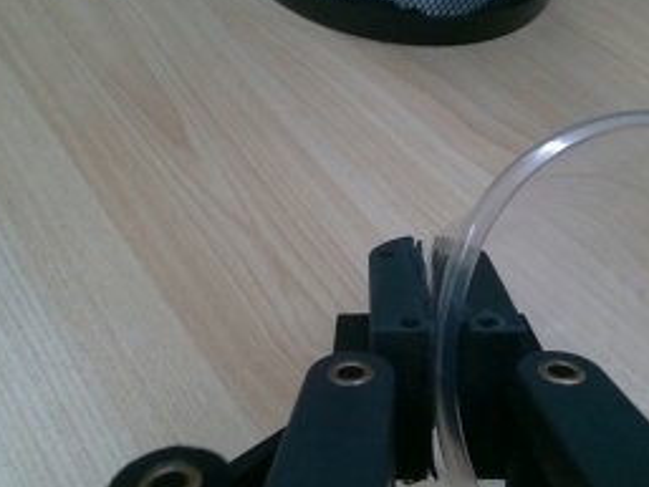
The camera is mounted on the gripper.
Is point x=208, y=364 or the table near x=77, y=195 the nearer one?
Answer: Point x=208, y=364
Would you say point x=435, y=362 sits under 10cm away from the camera?
Answer: Yes
If you stretched a string from the table near x=77, y=195 straight to point x=412, y=132, how long would it be?
Answer: 13.1cm
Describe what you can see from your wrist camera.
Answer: My black gripper is at the bottom of the view, with its jaws around the wall of a clear, round-rimmed container. Beneath it is a light wood-grain surface. At the top edge, part of a black round object with a mesh section is visible.
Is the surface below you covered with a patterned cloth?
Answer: No, it is a bare surface with a light wood grain.
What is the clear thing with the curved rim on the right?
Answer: It looks like a transparent cup or similar container.
For this photo, is point x=556, y=415 or point x=412, y=132 closer to the camera?
Answer: Point x=556, y=415
